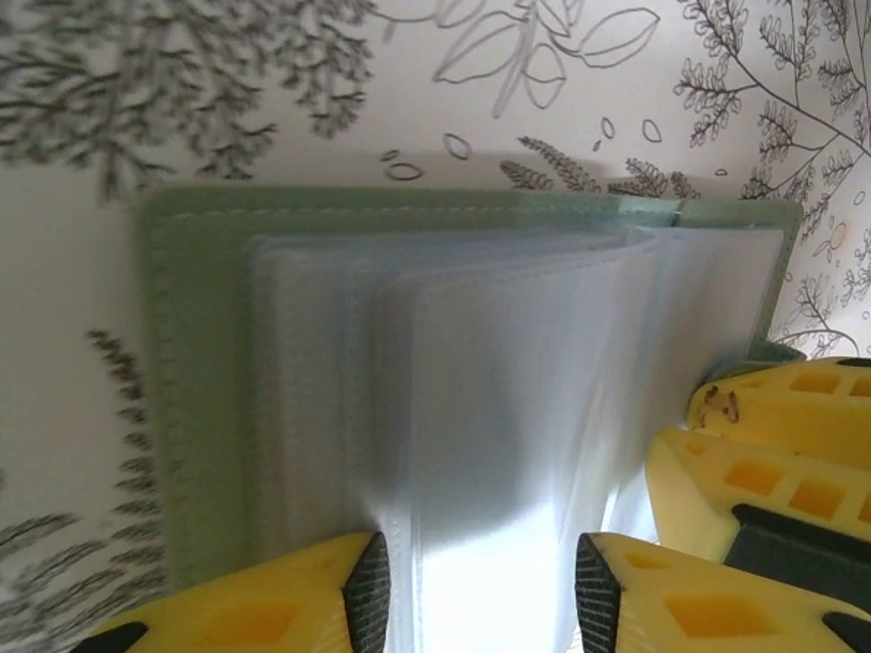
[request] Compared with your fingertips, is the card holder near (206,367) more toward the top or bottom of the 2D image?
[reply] The card holder near (206,367) is closer to the top edge than the fingertips.
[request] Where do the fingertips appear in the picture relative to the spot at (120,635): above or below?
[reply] In the picture, the fingertips are above the spot at (120,635).
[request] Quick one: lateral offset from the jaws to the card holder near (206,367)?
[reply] 4.0 cm left, more or less.
